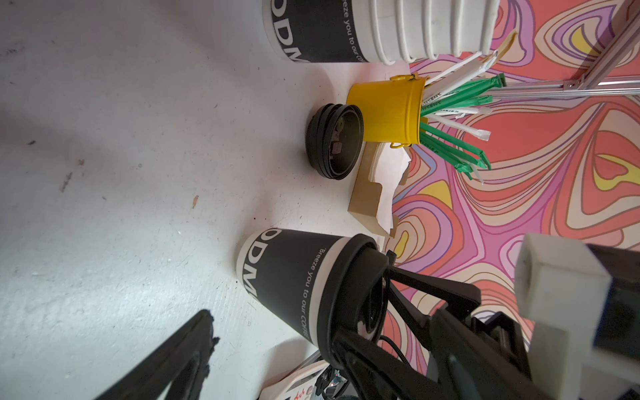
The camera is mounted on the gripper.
<question>sideways move needed to align with the black paper cup located at (x=290, y=273) in centimeters? Round it.</question>
<answer>Approximately 2 cm left.</answer>
<question>From the jaws, how far left or right is the black lid located at (x=352, y=273) in centimeters? Round it.</question>
<answer>Looks like 2 cm right.</answer>
<question>How far forward of the tool tip is the black lid located at (x=352, y=273), along the tool axis in centimeters? Round it.</question>
<answer>5 cm from the fingertips.</answer>
<question>How far forward, along the gripper's axis, is the black paper cup located at (x=290, y=273) from the tips of the jaws in centimeters? Round it.</question>
<answer>Around 6 cm to go.</answer>
